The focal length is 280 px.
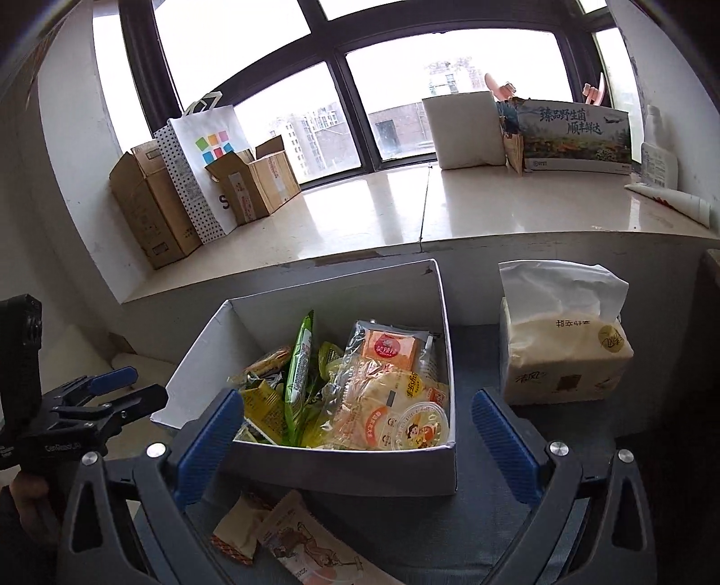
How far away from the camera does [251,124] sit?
2.484 ft

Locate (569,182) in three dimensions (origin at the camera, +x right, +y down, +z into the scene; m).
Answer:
(0.386, -0.232, 0.345)

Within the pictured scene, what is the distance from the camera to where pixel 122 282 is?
0.666 m

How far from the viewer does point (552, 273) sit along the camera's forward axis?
19.3 cm

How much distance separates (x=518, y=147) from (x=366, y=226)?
0.344 m

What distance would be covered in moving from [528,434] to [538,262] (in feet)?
0.613

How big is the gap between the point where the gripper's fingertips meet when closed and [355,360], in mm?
149

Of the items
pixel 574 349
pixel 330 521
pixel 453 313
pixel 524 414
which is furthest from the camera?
pixel 453 313

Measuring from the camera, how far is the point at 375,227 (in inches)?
15.11

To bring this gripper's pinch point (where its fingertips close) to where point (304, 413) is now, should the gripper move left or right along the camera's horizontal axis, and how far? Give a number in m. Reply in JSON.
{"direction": "left", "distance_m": 0.053}

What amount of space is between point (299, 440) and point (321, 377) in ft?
0.245

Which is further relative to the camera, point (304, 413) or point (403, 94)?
point (403, 94)

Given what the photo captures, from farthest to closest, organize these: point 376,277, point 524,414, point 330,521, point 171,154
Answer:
point 171,154 → point 376,277 → point 524,414 → point 330,521

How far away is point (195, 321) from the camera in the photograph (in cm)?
54.6

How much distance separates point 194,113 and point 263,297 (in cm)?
75.1

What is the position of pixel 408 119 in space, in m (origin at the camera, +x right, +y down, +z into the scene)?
(0.159, -0.565, 0.661)

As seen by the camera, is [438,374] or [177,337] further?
[177,337]

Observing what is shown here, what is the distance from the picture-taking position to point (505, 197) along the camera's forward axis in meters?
0.348

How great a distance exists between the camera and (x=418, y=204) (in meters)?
0.413

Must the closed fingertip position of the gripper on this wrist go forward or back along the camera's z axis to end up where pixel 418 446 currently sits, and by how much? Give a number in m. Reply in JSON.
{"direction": "forward", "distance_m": 0.039}

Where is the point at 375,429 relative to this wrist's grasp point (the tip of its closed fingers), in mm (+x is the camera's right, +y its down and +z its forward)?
(16, 59, 80)

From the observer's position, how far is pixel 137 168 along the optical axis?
1.687ft

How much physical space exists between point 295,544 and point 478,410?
0.208 metres

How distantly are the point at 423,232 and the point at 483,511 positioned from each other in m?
0.310

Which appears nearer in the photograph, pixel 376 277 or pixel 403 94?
pixel 376 277

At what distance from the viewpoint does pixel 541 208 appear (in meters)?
0.294

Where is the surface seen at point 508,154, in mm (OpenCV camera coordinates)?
(321, -329, 444)
